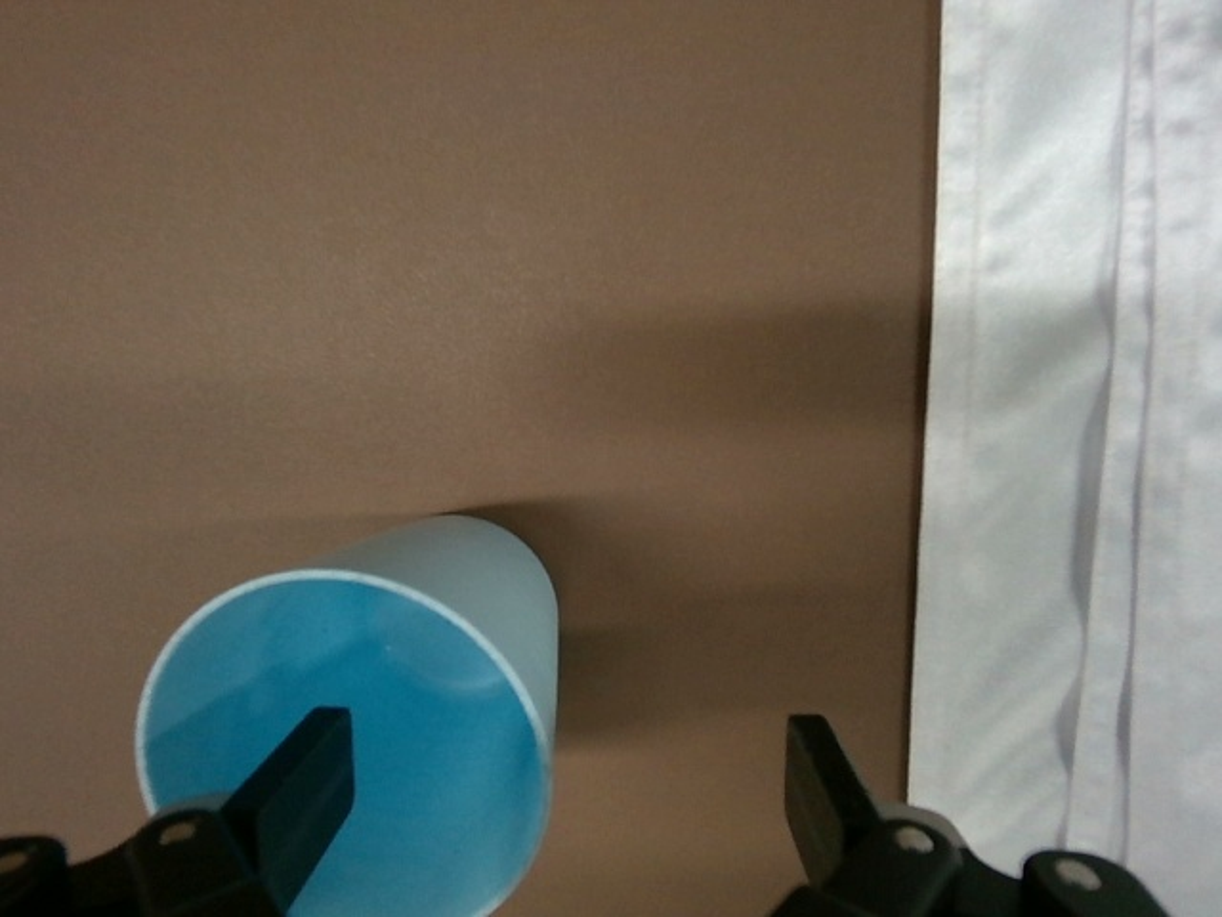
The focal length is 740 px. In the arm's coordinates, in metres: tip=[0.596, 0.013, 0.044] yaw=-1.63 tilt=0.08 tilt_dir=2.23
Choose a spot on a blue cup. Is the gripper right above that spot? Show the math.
Blue cup: pixel (422, 629)
Going straight down, the gripper lands at: (570, 746)
Error right in the image ≈ -0.049 m
Error up in the image ≈ 0.008 m
Image right, in the arm's axes = (cos(yaw), sin(yaw)) = (cos(-1.63), sin(-1.63)) = (-0.059, -0.998)
Image up, in the arm's axes = (-sin(yaw), cos(yaw)) = (0.998, -0.059)
Move = error right · image right + error up · image up = -0.049 · (-0.059, -0.998) + 0.008 · (0.998, -0.059) = (0.011, 0.048) m
Goal = tip + move = (0.596, 0.013) + (0.011, 0.048) = (0.607, 0.061) m
Length of the move = √(0.011² + 0.048²) = 0.049 m
Lined up (within 0.02 m)? 0.049 ≥ 0.02, so no
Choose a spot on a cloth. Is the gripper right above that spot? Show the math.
Cloth: pixel (1066, 669)
Going straight down, the gripper lands at: (570, 746)
Error right in the image ≈ 0.132 m
Error up in the image ≈ -0.002 m
Image right, in the arm's axes = (cos(yaw), sin(yaw)) = (cos(-1.63), sin(-1.63)) = (-0.059, -0.998)
Image up, in the arm's axes = (-sin(yaw), cos(yaw)) = (0.998, -0.059)
Move = error right · image right + error up · image up = 0.132 · (-0.059, -0.998) + (-0.002) · (0.998, -0.059) = (-0.010, -0.132) m
Goal = tip + move = (0.596, 0.013) + (-0.010, -0.132) = (0.586, -0.119) m
Length of the move = √((-0.010)² + (-0.132)²) = 0.132 m
Lined up (within 0.02 m)? 0.132 ≥ 0.02, so no
